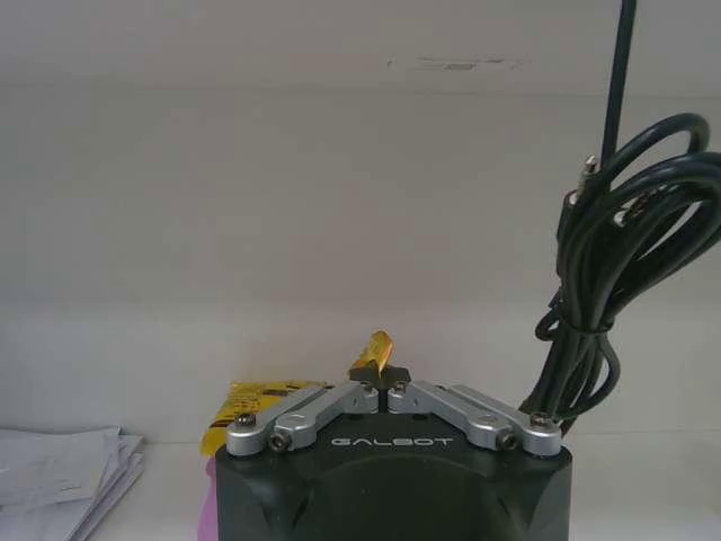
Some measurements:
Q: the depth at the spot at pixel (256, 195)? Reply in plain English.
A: The range from the camera to the spot at pixel (256, 195) is 427 mm.
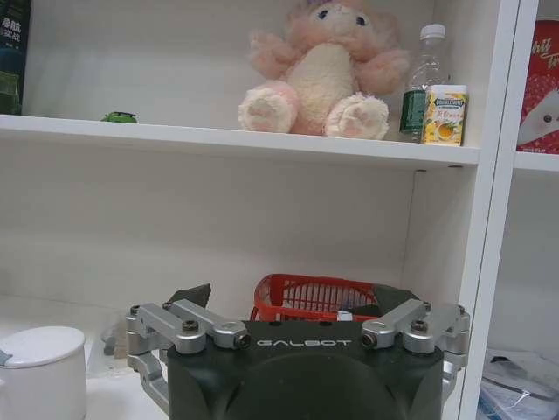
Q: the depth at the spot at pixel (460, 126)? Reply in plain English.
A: The range from the camera to the spot at pixel (460, 126) is 421 mm.
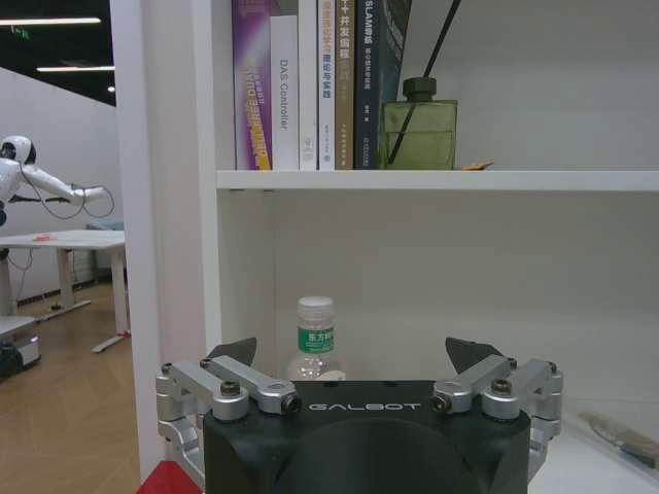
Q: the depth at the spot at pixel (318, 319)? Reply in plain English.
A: The range from the camera to the spot at pixel (318, 319) is 452 mm.
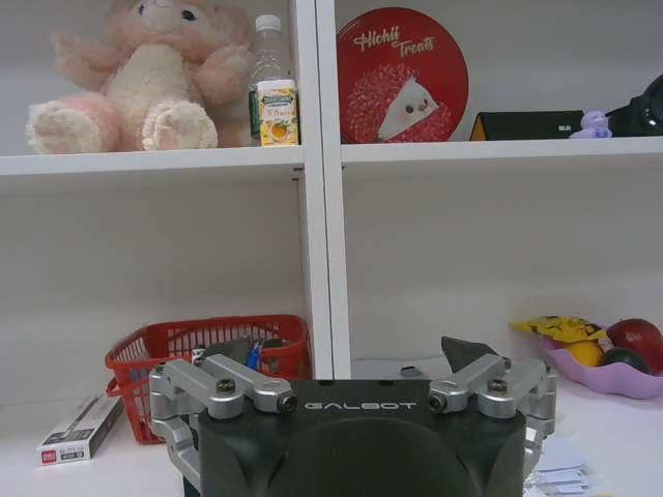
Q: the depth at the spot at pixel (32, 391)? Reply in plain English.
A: The range from the camera to the spot at pixel (32, 391) is 639 mm.
